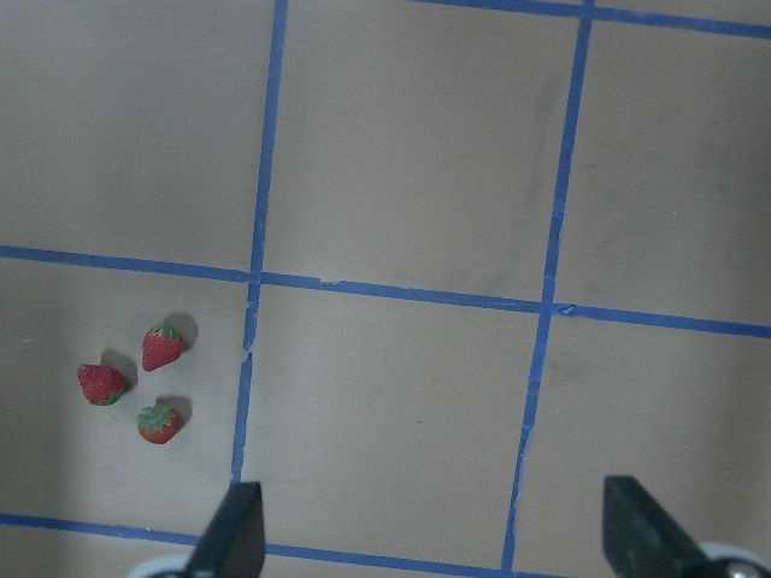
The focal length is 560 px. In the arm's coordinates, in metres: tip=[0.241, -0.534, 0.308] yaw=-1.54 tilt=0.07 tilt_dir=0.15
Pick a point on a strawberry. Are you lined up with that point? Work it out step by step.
Strawberry: pixel (103, 384)
Where the gripper would land: (409, 346)
Offset right in the image: about -0.246 m
Offset up in the image: about -0.022 m
Image right, in the arm's axes = (cos(yaw), sin(yaw)) = (cos(-1.54), sin(-1.54)) = (0.031, -1.000)
Image up, in the arm's axes = (-sin(yaw), cos(yaw)) = (1.000, 0.031)
Move = offset right * image right + offset up * image up = -0.246 * (0.031, -1.000) + (-0.022) * (1.000, 0.031) = (-0.030, 0.245) m
New position = tip + move = (0.241, -0.534) + (-0.030, 0.245) = (0.211, -0.289) m
Distance to move = sqrt((-0.030)^2 + 0.245^2) = 0.247 m
Lined up (within 0.02 m)? 0.247 >= 0.02, so no
